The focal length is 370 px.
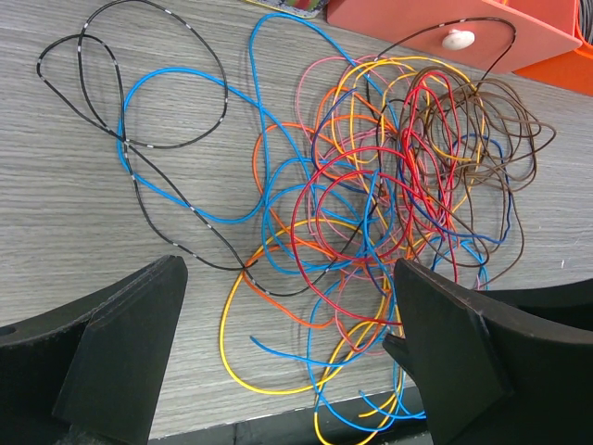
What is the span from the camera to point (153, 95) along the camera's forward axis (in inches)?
8.39

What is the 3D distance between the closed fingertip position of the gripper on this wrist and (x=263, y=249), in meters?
0.094

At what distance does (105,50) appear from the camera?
20.2cm

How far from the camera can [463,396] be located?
91 millimetres

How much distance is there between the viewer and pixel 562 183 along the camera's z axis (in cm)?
37.0

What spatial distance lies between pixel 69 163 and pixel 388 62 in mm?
222

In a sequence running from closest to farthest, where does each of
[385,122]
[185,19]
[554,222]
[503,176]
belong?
[185,19]
[385,122]
[503,176]
[554,222]

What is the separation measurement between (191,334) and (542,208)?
1.138 feet

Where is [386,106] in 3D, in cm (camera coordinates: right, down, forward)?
(6.7, -8.9, 27.2)

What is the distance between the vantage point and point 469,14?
0.238 meters

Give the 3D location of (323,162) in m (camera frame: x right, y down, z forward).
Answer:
(0.018, -0.042, 0.250)

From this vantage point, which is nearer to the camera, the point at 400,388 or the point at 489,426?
the point at 489,426

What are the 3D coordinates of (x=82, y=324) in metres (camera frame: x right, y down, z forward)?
(-0.048, 0.022, 0.080)

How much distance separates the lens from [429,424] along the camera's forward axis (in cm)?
11.4

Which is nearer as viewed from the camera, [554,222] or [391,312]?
[391,312]

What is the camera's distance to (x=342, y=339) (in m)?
0.268

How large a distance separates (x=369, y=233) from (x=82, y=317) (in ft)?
0.705

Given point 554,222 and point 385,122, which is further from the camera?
point 554,222

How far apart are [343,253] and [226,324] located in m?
0.095

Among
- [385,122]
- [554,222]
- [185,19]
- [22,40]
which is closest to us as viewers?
[22,40]

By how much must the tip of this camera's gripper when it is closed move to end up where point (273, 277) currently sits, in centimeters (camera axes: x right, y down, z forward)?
(-1.3, 1.8, 9.7)

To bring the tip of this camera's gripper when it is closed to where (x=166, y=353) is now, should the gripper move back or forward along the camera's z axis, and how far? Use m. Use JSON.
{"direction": "back", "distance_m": 0.020}

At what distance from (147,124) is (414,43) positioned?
20.3 centimetres

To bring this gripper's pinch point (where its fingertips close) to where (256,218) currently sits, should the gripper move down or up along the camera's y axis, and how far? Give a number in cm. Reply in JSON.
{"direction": "up", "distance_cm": 2.2}

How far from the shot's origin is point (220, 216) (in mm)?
231

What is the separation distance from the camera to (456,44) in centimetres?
25.8

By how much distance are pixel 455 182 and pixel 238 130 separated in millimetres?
188
